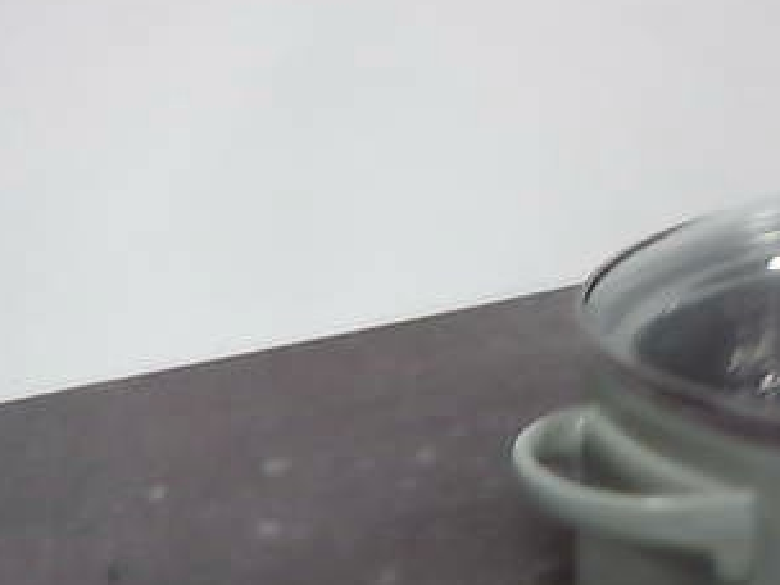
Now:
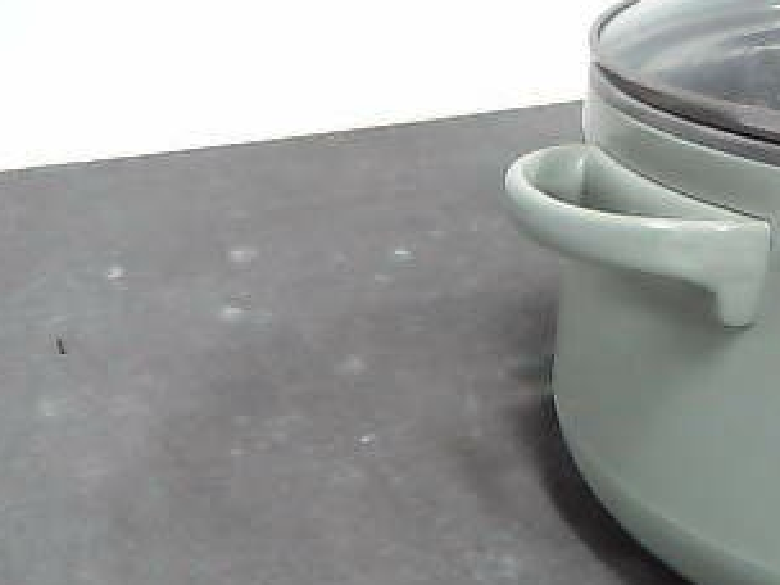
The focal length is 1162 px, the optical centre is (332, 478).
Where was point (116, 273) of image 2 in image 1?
[159, 494]
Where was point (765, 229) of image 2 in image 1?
[750, 499]
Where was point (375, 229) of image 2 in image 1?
[400, 432]
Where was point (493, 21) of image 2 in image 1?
[496, 221]
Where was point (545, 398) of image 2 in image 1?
out of view
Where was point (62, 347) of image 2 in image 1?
[114, 576]
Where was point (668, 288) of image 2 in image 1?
[671, 543]
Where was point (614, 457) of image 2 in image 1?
out of view
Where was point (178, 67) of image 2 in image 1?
[205, 287]
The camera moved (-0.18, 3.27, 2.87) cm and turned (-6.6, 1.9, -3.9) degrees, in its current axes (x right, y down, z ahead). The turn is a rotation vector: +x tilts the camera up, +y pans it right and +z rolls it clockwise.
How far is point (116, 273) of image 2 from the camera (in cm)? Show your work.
Match in image 1: (159, 494)
Lens distortion: small
Corrected for the turn = (159, 494) rotated by (6.6, -1.9, 3.9) degrees = (122, 346)
Disparity in y = 346 - 273 = 73 px
Pixels from centre = 346 - 478 = -132 px
Depth = (focal length · move down - pixels from centre · move ahead) / disparity = (1162 · 3.27 - (-132) · 2.87) / 73 = (3799.74 - (-378.84)) / 73 = 4178.58 / 73 = 57.2 cm
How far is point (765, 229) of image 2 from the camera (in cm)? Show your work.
Match in image 1: (750, 499)
Lens distortion: small
Corrected for the turn = (750, 499) rotated by (6.6, -1.9, 3.9) degrees = (710, 392)
Disparity in y = 392 - 229 = 163 px
Pixels from centre = 392 - 478 = -86 px
Depth = (focal length · move down - pixels from centre · move ahead) / disparity = (1162 · 3.27 - (-86) · 2.87) / 163 = (3799.74 - (-246.82)) / 163 = 4046.56 / 163 = 24.8 cm
